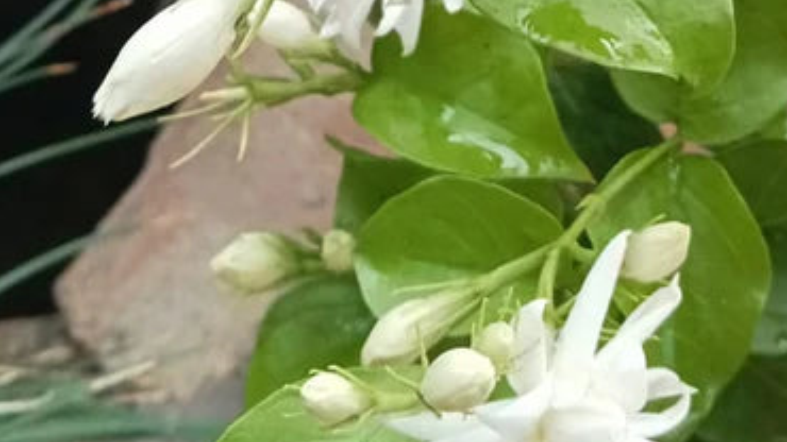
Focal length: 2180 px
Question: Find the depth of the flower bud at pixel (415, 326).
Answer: Estimated at 0.249 m.

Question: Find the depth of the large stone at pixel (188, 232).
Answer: Estimated at 0.476 m.

